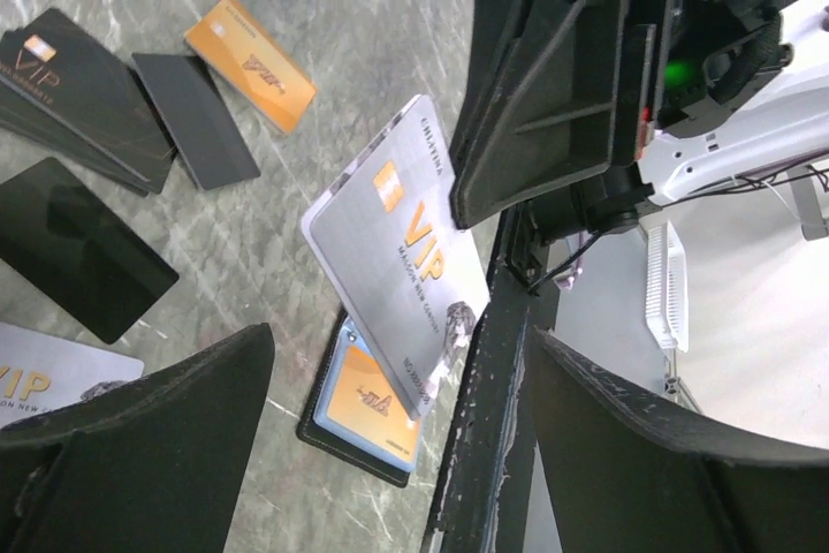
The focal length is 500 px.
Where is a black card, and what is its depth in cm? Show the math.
Pixel: (39, 219)
Edge pixels: (31, 283), (104, 204)
Apparent span = sqrt((104 - 31)^2 + (283 - 204)^2) = 108 px
Actual span: about 5.2 cm
Depth = focal length * actual span / apparent span = 500 * 5.2 / 108 = 24.1 cm
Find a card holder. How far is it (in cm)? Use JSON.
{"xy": [314, 434], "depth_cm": 31.4}
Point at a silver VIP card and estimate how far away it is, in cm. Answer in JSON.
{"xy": [395, 254], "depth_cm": 13.3}
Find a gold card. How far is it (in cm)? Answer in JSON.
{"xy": [229, 39], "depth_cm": 33.5}
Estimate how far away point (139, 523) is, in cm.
7.8
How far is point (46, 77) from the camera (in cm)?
24.7
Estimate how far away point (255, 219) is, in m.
0.326
